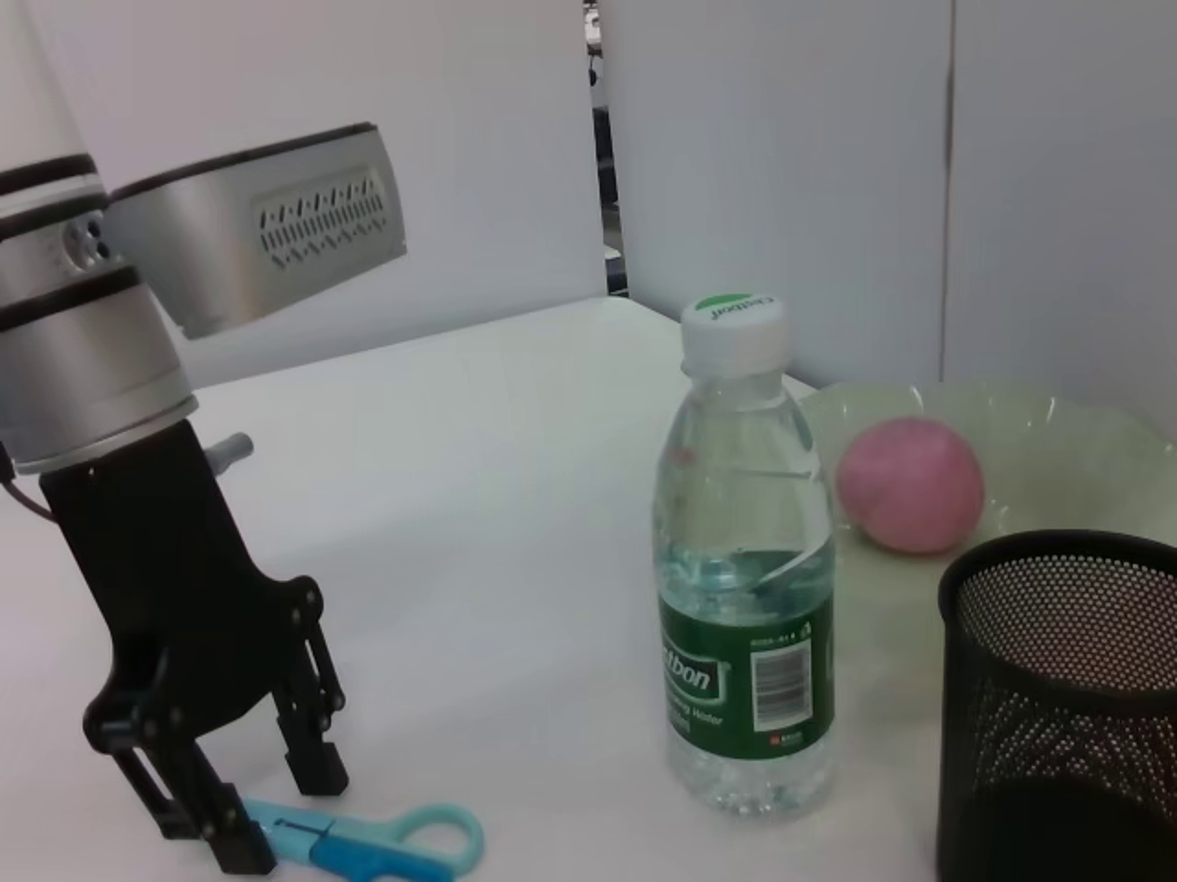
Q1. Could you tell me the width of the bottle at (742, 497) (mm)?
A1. My estimate is 56 mm.

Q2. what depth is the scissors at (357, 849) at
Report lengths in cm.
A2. I'd estimate 38.6 cm.

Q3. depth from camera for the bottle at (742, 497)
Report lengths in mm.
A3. The bottle at (742, 497) sits about 345 mm away.

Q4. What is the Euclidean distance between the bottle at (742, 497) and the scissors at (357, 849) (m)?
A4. Just about 0.182 m.

